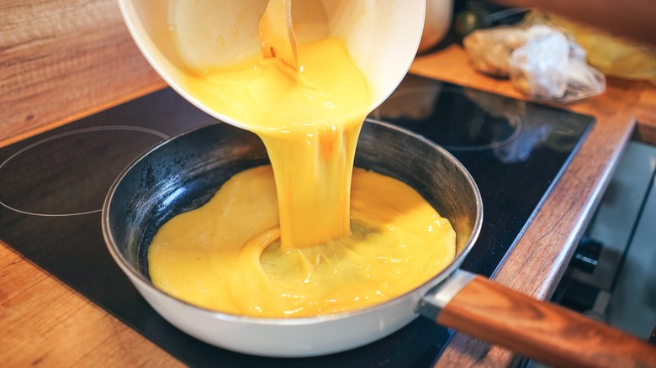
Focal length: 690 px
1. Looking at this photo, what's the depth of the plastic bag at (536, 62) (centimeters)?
78.5 centimeters or so.
